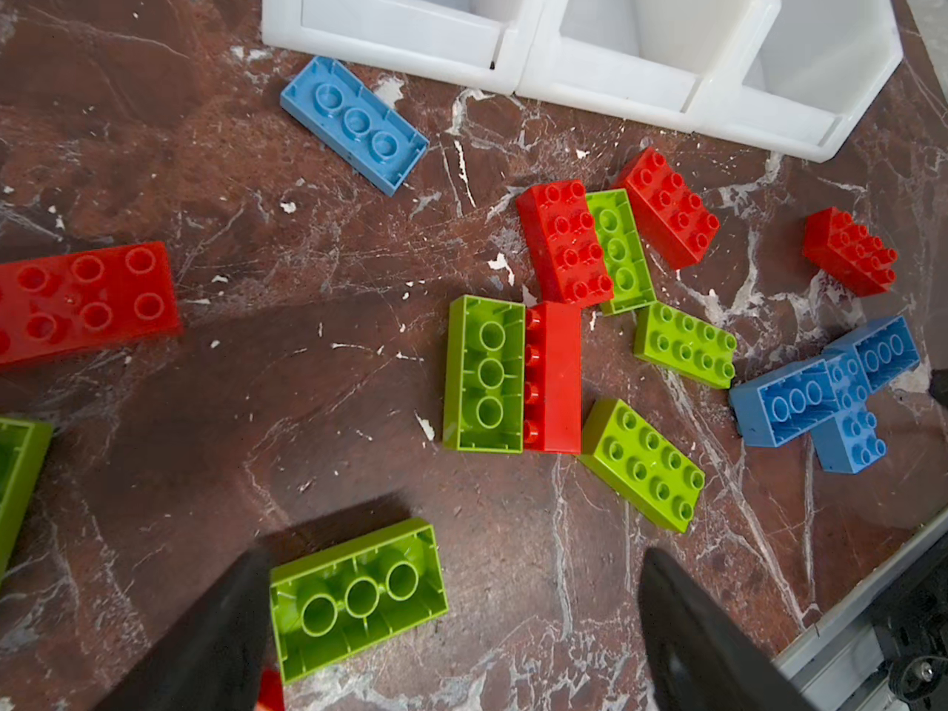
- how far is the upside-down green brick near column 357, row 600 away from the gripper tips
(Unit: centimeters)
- The gap between the jaw tips and the upside-down green brick near column 357, row 600 is about 11.8 cm.
